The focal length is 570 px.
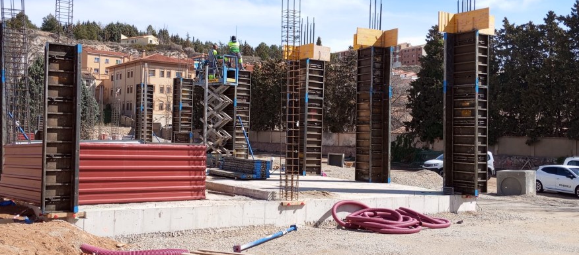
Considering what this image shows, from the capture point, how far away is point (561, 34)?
3862 centimetres

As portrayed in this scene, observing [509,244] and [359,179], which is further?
[359,179]

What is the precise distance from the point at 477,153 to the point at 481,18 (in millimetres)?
3867

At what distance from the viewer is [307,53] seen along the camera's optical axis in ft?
70.8

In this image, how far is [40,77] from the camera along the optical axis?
48.8 meters

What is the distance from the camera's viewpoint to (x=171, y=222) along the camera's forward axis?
37.9 feet

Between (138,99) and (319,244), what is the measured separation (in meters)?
32.9

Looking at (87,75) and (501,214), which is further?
(87,75)

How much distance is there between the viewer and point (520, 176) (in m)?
22.1

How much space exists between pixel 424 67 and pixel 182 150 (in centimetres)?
3341

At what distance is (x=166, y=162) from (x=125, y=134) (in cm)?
4524

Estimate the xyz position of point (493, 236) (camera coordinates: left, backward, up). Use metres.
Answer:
(-4.53, -12.89, -2.41)

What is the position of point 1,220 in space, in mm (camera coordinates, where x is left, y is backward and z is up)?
(5468, -10580, -1760)

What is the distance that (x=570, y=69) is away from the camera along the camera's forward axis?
125 ft

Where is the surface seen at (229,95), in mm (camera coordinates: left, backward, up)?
(2826, -26379, 1481)

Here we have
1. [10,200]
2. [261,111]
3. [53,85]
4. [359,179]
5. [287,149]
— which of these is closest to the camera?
[53,85]

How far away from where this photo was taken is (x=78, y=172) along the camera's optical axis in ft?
34.5

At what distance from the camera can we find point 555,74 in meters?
38.7

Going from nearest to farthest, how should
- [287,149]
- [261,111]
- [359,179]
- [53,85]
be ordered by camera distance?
[53,85], [287,149], [359,179], [261,111]

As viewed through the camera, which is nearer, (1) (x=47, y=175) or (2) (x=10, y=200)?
(1) (x=47, y=175)

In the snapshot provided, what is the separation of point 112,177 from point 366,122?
1035cm

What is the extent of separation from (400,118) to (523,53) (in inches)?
725

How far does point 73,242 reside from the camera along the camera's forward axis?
926cm
